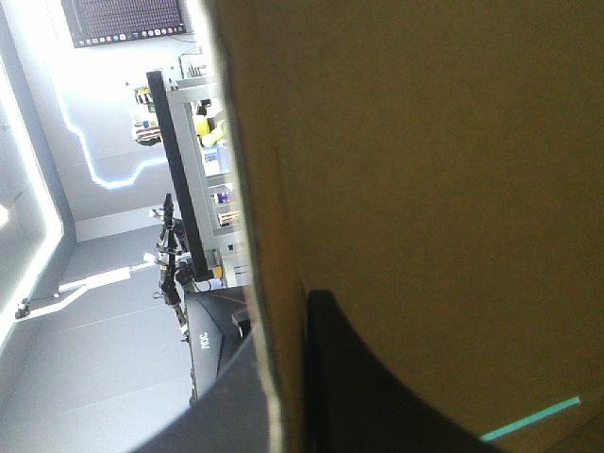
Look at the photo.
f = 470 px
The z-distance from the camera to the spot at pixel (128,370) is 2.8 m.
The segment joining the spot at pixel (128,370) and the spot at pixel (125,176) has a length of 1.9 m.
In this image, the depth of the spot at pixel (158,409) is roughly 2.5 m.
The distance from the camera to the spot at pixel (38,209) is 3.8 m.
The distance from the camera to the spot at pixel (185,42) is 3.8 m.
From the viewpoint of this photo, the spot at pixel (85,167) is 4.0 m away.
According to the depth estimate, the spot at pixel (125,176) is 4.1 m from the camera.
